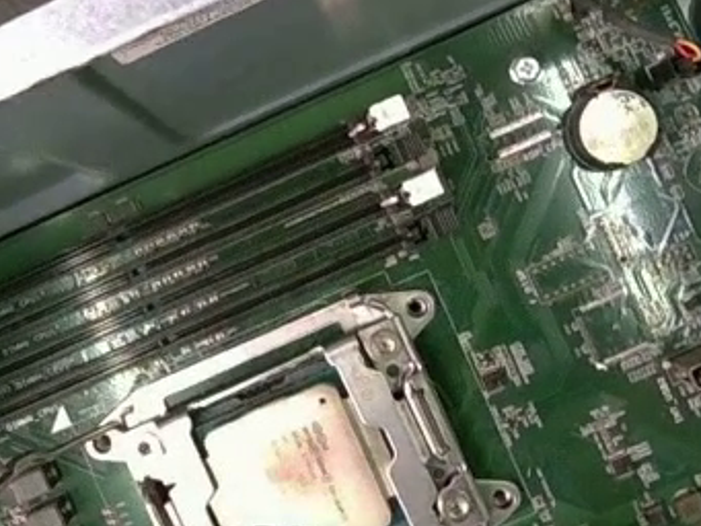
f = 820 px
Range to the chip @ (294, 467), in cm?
about 21.7 cm
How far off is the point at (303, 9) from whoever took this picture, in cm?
about 13.5 cm
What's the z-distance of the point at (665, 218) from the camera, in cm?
about 22.7 cm
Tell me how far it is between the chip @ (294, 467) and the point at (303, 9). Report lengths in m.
about 0.127 m
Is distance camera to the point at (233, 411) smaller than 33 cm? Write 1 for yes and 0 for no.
1
